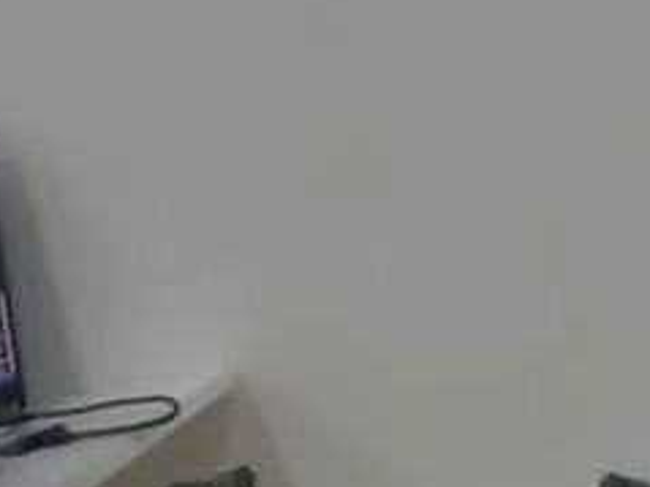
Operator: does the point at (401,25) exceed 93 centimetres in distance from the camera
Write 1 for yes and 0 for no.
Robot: 0
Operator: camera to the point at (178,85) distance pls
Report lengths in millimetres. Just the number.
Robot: 813
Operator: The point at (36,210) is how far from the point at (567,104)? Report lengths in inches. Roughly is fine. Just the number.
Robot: 20
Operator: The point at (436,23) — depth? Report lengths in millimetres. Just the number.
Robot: 726
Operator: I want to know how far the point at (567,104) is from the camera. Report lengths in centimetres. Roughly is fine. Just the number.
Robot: 69
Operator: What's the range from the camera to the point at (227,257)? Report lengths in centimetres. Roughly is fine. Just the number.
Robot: 80
